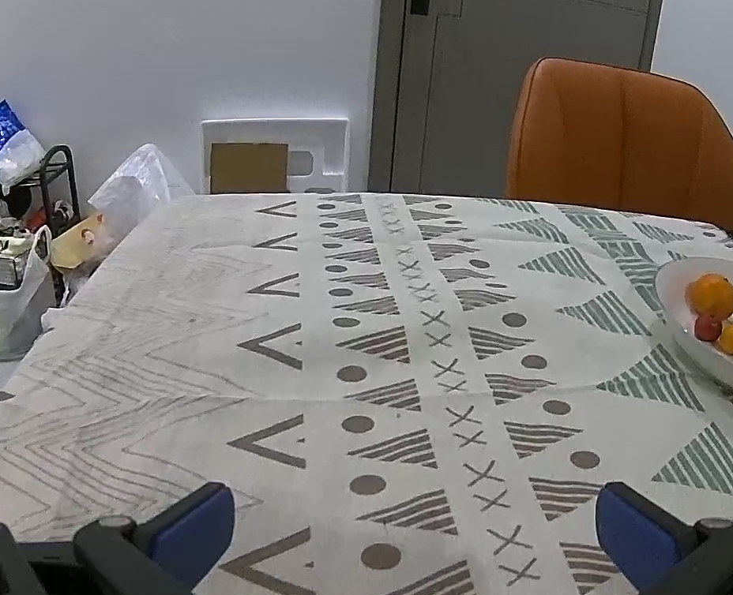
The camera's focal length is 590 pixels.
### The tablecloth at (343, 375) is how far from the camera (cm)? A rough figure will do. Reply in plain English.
Its depth is about 37 centimeters.

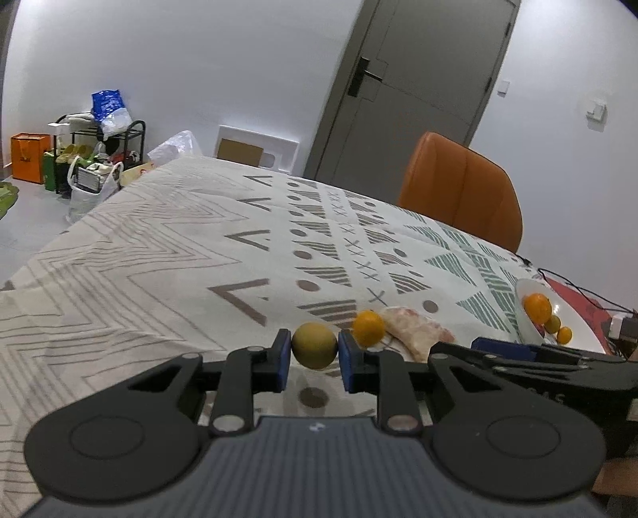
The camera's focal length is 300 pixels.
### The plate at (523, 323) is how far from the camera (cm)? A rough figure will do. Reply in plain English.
Its depth is about 26 centimeters.

